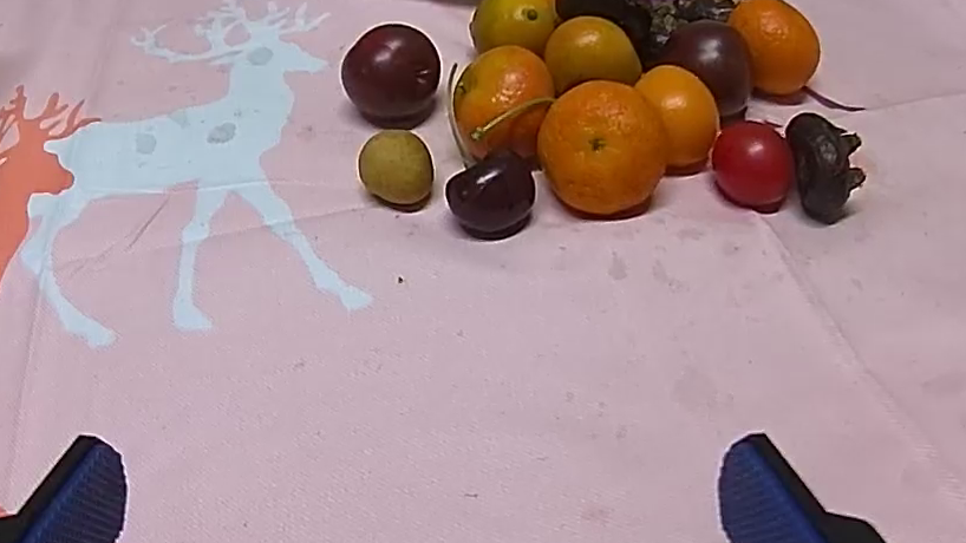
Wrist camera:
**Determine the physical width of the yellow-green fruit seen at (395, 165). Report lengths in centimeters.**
approx. 2.5 centimeters

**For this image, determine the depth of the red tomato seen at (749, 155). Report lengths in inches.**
approx. 9.3 inches

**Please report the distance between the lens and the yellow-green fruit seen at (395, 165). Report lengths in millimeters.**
approx. 248 millimeters

